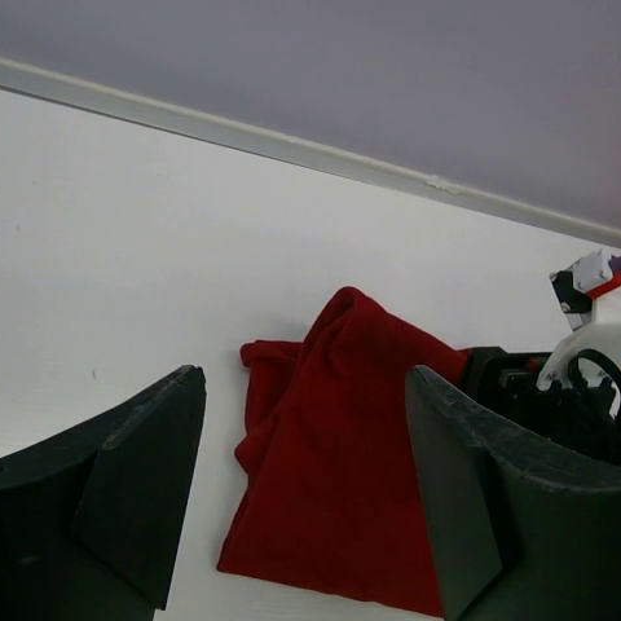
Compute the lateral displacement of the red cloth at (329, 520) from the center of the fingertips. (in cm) I'd say 0.9 centimeters to the right.
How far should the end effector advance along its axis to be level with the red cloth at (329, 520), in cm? That'd be 3.6 centimeters.
